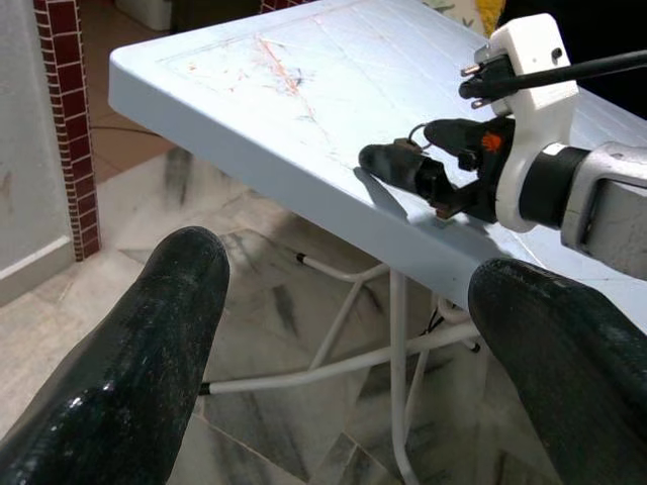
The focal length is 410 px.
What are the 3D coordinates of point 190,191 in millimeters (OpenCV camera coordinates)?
(-412, -144, 1271)

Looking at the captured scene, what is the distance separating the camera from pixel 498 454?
97.6 centimetres

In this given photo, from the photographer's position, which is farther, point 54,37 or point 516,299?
point 54,37

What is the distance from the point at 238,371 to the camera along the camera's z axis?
922mm

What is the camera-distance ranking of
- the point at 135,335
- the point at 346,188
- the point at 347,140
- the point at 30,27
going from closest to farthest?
1. the point at 135,335
2. the point at 346,188
3. the point at 347,140
4. the point at 30,27

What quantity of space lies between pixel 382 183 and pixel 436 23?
617mm

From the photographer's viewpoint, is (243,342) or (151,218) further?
(151,218)

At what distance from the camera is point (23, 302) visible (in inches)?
35.06

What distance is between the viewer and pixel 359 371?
1.013 meters

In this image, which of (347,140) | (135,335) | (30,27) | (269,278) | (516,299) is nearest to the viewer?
(135,335)

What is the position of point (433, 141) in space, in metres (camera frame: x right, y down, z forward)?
(0.078, -0.069, 0.294)

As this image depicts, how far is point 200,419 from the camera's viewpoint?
0.839m

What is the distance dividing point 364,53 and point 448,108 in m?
0.132

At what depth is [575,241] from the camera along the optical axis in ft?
0.696

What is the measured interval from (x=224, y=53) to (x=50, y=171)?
63.5 cm

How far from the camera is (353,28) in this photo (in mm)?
577

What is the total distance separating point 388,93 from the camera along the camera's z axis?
45.1 centimetres

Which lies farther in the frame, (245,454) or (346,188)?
(245,454)

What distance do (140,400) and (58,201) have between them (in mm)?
983

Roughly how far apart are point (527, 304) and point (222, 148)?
0.909 feet

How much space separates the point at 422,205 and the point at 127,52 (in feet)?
0.868

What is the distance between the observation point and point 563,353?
69 mm

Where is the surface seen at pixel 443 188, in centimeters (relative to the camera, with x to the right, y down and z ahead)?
(7.6, -3.2, 26.4)
